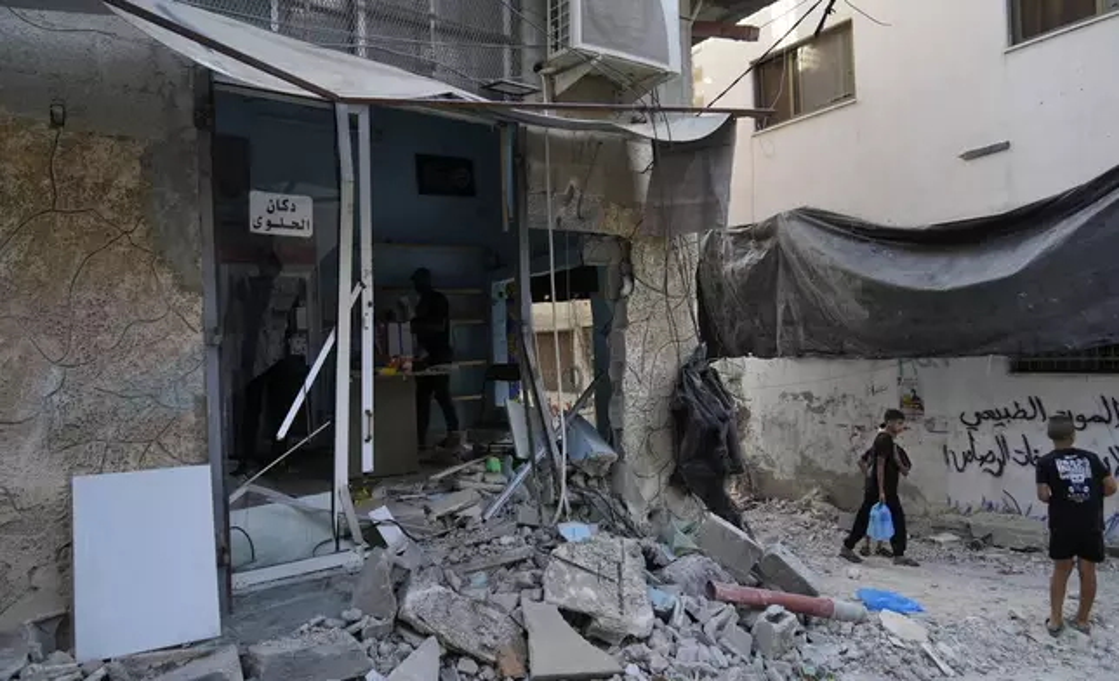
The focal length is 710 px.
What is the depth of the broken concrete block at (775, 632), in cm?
436.7
